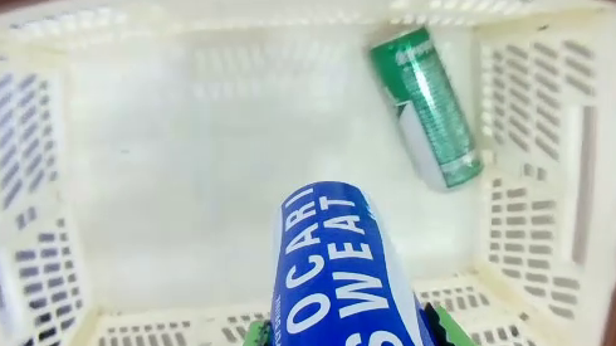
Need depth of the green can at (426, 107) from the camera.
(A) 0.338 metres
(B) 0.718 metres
(A)
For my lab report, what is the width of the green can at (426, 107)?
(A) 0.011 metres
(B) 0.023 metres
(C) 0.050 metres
(C)
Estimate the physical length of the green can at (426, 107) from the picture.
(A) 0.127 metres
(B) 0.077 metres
(A)
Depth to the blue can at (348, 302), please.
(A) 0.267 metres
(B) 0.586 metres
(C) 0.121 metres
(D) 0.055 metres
(C)
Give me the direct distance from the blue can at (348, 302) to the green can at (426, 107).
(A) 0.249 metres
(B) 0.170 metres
(A)
